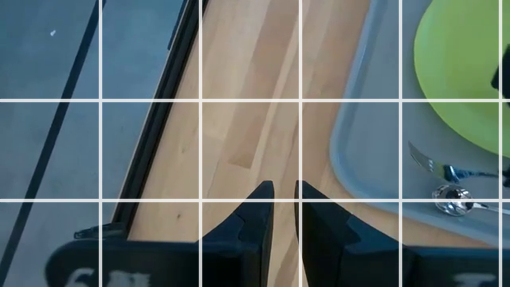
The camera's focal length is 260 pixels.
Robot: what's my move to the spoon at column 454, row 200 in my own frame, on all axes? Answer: Right: 208 millimetres; down: 98 millimetres; forward: 150 millimetres
